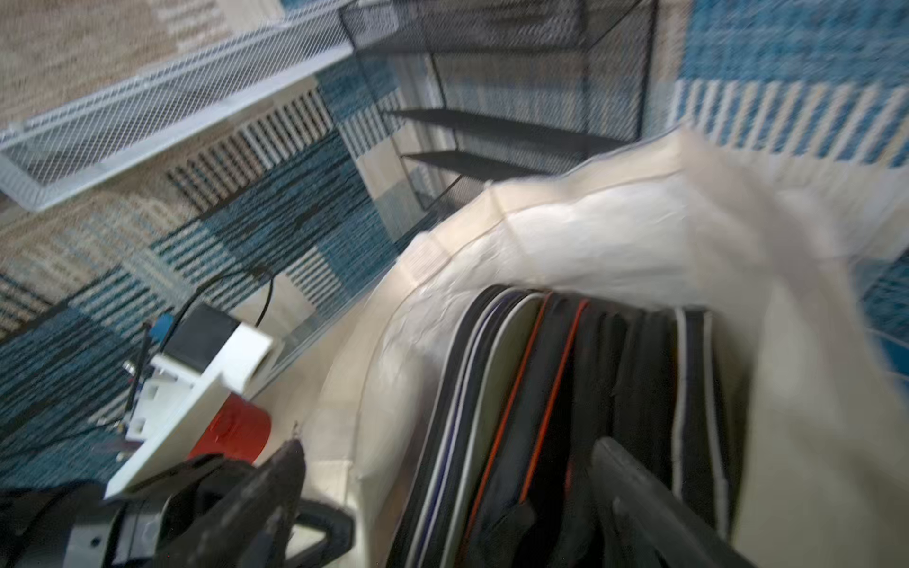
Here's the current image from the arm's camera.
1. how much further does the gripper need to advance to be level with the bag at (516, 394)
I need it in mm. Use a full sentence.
The bag at (516, 394) lies ahead of the gripper tips, along the gripper axis, by 116mm.
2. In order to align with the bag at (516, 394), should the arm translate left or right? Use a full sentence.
In the photo, the bag at (516, 394) is found to the right of the gripper.
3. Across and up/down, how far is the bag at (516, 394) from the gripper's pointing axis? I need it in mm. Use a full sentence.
Aligning the claw with the bag at (516, 394) in gripper coordinates takes 48mm to the right and 89mm down.
